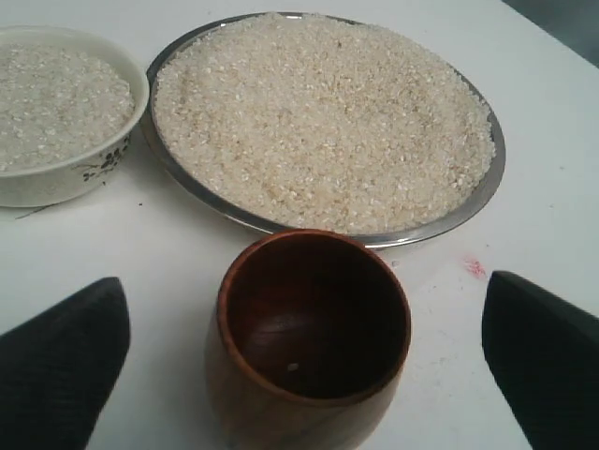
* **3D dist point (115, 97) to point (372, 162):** 15.4 cm
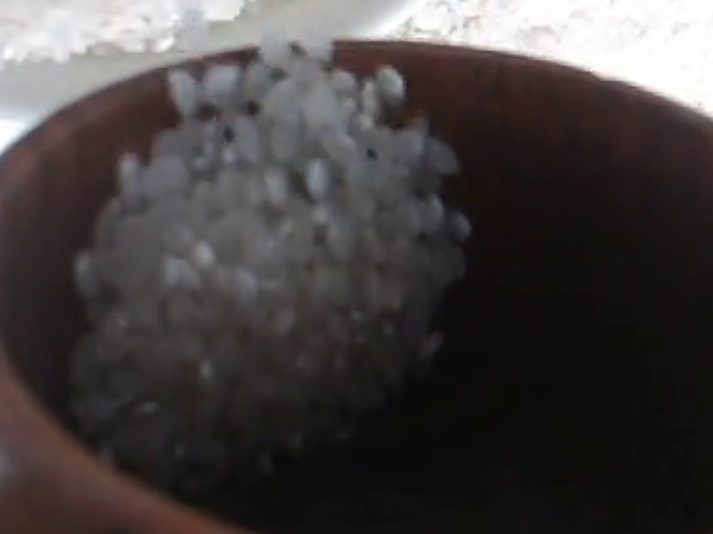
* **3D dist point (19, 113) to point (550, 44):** 12.0 cm
